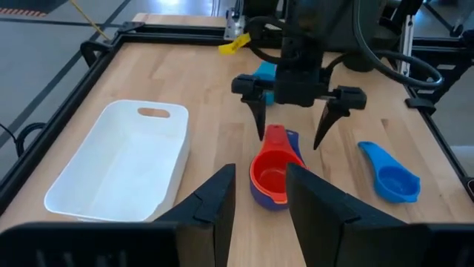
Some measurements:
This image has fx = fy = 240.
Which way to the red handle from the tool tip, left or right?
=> Confirmed: right.
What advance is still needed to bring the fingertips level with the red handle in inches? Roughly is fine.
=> 10 inches forward.
